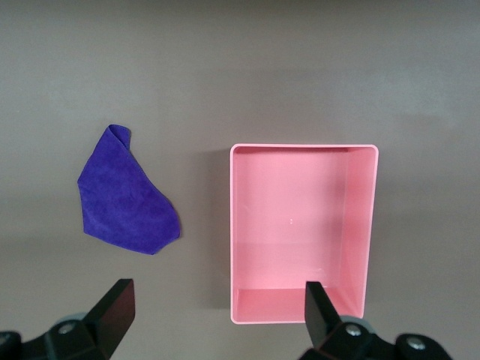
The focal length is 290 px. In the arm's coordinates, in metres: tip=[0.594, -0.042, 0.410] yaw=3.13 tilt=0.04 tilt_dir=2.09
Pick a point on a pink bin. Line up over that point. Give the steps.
Pink bin: pixel (302, 198)
Going straight down, the gripper lands at: (229, 188)
Gap right in the picture ≈ 0.143 m
Gap up in the picture ≈ -0.037 m
Picture right, in the arm's axes = (cos(yaw), sin(yaw)) = (cos(3.13), sin(3.13)) = (-1.000, 0.012)
Picture up, in the arm's axes = (-sin(yaw), cos(yaw)) = (-0.012, -1.000)
Move = gap right * picture right + gap up * picture up = 0.143 * (-1.000, 0.012) + (-0.037) * (-0.012, -1.000) = (-0.143, 0.039) m
New position = tip + move = (0.594, -0.042) + (-0.143, 0.039) = (0.451, -0.003) m
Length of the move = sqrt((-0.143)^2 + 0.039^2) = 0.148 m
Lined up before moving (within 0.02 m)? 0.148 >= 0.02, so no
